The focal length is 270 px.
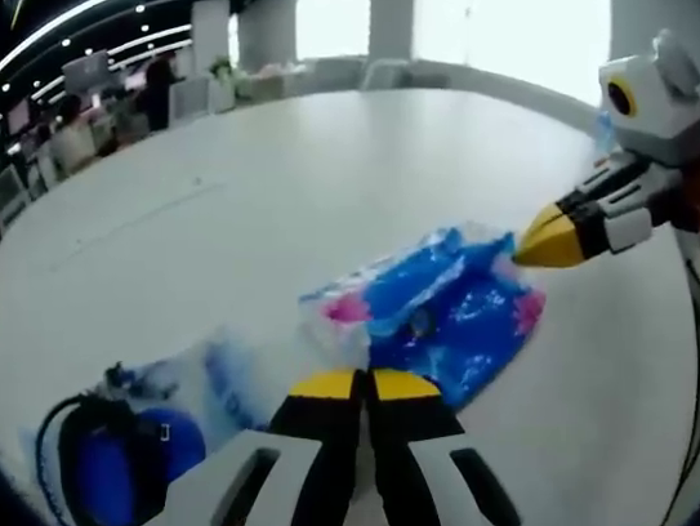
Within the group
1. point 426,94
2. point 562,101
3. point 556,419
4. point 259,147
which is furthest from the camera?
point 562,101

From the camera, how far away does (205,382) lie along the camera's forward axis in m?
0.119

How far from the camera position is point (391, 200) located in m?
0.275

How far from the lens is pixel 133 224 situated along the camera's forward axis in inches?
9.98

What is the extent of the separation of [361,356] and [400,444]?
0.063 meters

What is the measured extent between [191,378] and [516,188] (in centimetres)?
39.6

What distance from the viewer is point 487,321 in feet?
0.470

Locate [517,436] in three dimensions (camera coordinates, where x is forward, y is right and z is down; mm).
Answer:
(103, 87, 94)

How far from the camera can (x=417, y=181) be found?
1.018ft

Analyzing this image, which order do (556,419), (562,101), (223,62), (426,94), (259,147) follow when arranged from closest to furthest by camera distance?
1. (556,419)
2. (259,147)
3. (426,94)
4. (562,101)
5. (223,62)

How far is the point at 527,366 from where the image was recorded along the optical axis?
0.439ft

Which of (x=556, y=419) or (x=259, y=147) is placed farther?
(x=259, y=147)

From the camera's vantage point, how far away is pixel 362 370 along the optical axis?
117 mm

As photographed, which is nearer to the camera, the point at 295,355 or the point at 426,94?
the point at 295,355

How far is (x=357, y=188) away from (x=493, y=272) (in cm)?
18.0

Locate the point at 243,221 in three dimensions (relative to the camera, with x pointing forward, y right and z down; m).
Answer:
(0.249, -0.104, -0.040)

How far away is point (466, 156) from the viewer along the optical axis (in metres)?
0.387

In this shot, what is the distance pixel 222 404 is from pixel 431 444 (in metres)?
0.099

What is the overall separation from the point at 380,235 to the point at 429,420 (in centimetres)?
17.4

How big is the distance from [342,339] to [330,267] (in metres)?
0.076

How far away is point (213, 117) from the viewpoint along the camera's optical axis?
0.691 metres

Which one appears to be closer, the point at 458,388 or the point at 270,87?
the point at 458,388

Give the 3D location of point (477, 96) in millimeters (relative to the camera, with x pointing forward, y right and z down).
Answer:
(1187, 699, -919)
